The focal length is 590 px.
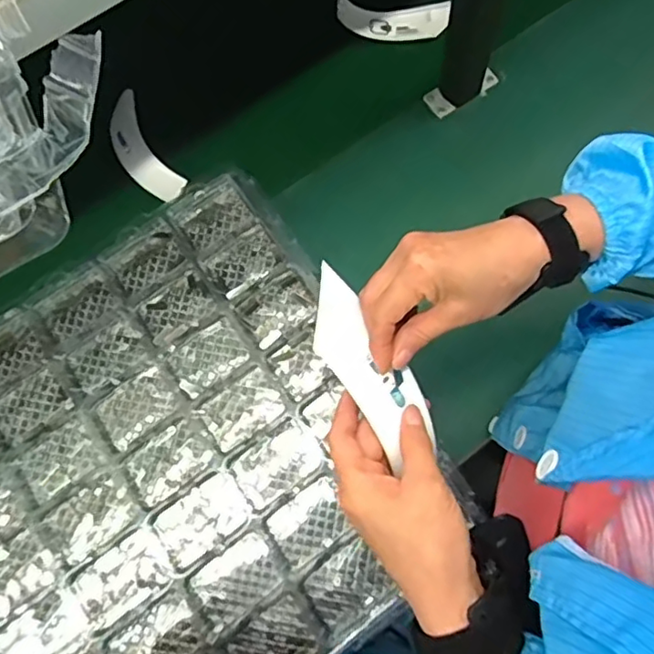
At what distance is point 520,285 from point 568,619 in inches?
7.03

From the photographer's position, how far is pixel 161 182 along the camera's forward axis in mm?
760

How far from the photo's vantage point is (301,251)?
0.719m

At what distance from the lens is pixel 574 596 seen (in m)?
0.290

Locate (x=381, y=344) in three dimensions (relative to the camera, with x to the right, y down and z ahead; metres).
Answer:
(0.036, 0.009, 0.388)

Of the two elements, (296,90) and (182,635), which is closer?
(182,635)

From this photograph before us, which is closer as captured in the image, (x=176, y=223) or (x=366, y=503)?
(x=366, y=503)

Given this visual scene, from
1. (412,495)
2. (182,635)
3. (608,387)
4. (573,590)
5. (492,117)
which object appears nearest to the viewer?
(573,590)

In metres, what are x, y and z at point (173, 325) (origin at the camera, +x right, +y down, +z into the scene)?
(-0.179, -0.008, 0.723)

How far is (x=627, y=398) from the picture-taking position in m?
0.315

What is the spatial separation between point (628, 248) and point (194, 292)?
0.500 meters

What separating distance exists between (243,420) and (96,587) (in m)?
0.219

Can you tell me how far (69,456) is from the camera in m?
0.713

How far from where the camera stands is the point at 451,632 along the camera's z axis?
35.1 cm

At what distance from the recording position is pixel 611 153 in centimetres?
37.5

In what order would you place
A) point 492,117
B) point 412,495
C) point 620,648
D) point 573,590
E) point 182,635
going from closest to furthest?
point 620,648 < point 573,590 < point 412,495 < point 182,635 < point 492,117

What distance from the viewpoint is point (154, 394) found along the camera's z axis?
71.6cm

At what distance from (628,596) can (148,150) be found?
693 mm

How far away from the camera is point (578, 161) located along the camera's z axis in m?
0.395

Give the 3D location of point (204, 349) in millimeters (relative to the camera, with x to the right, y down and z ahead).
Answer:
(-140, 21, 717)

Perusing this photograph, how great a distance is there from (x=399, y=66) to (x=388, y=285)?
0.519m

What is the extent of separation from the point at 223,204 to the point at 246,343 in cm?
17.9
